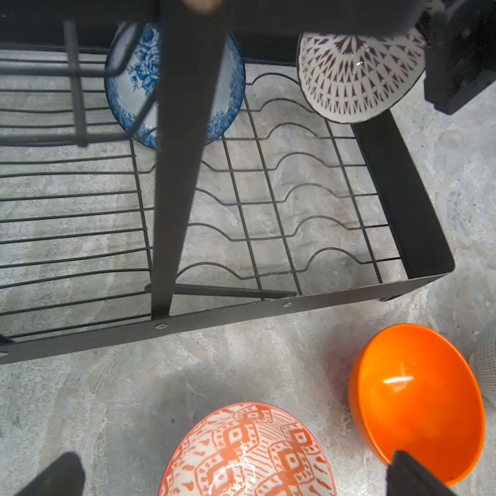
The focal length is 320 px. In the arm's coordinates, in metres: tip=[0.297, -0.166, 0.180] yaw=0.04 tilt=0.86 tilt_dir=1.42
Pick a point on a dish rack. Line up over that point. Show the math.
Dish rack: pixel (401, 194)
Where the gripper would land: (193, 442)
Error right in the image: about 0.200 m
Error up in the image: about 0.207 m
Image right, in the arm's axes = (cos(yaw), sin(yaw)) = (cos(0.04), sin(0.04)) = (0.999, 0.040)
Image up, in the arm's axes = (-sin(yaw), cos(yaw)) = (-0.040, 0.999)
Move = error right * image right + error up * image up = 0.200 * (0.999, 0.040) + 0.207 * (-0.040, 0.999) = (0.192, 0.215) m
Goal = tip + move = (0.297, -0.166) + (0.192, 0.215) = (0.489, 0.049) m
Distance to move = sqrt(0.192^2 + 0.215^2) = 0.288 m
Lined up before the move (within 0.02 m)? 0.288 >= 0.02, so no
